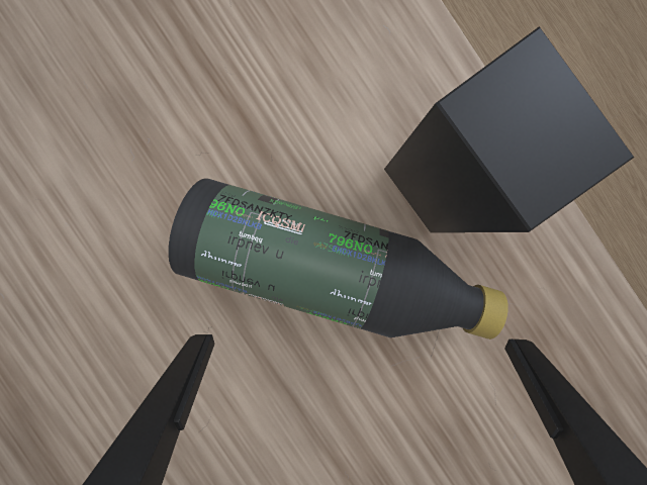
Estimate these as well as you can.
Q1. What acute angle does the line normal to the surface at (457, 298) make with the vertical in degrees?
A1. 29 degrees.

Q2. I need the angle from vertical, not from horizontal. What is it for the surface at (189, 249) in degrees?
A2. 72 degrees.

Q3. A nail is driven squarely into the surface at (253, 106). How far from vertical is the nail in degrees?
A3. 0 degrees.

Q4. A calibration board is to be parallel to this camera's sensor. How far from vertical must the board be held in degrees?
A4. 88 degrees.

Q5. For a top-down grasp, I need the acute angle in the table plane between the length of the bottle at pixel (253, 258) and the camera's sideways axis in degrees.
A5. 16 degrees.

